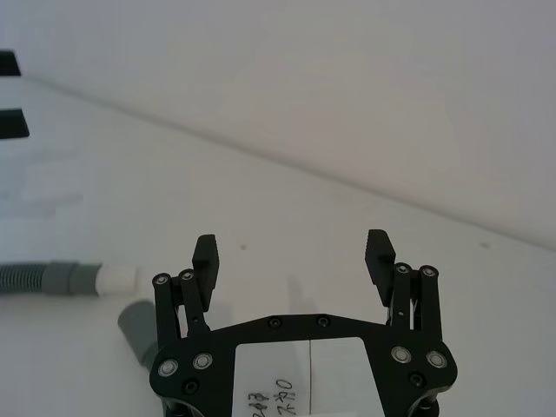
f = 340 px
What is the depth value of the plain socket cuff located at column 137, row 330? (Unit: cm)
25 cm
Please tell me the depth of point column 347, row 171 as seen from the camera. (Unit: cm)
41 cm
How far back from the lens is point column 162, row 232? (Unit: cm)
33 cm
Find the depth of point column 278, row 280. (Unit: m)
0.30 m
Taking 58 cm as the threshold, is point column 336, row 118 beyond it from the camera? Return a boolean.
false
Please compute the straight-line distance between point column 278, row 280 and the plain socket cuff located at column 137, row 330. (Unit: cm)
12 cm
